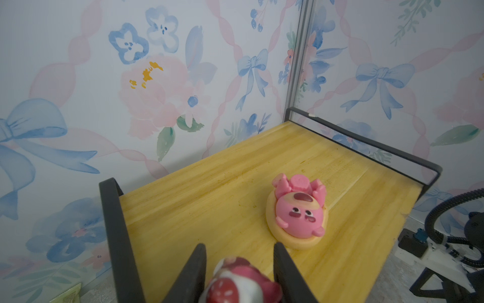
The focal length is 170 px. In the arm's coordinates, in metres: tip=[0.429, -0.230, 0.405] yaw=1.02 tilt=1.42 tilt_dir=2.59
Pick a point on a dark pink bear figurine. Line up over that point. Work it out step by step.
Dark pink bear figurine: pixel (241, 283)
Spot straight below the gripper: (237, 288)
Error right in the picture ~ 0.003 m
Error up in the picture ~ -0.020 m, after correcting for the viewing angle (in raw pixels, the point is above the landing spot)
Picture right, in the arm's axes = (cos(yaw), sin(yaw)) = (cos(1.02), sin(1.02)) = (0.523, 0.852)
Picture up, in the arm's axes = (-sin(yaw), cos(yaw)) = (-0.852, 0.523)
Move = error right * picture right + error up * picture up = 0.003 * (0.523, 0.852) + (-0.020) * (-0.852, 0.523) = (0.019, -0.008) m
New position = tip + move = (0.429, -0.230) + (0.019, -0.008) = (0.448, -0.238) m
Distance to move = sqrt(0.019**2 + (-0.008)**2) = 0.021 m
Lined up to begin with (within 0.02 m)? 0.021 >= 0.02, so no
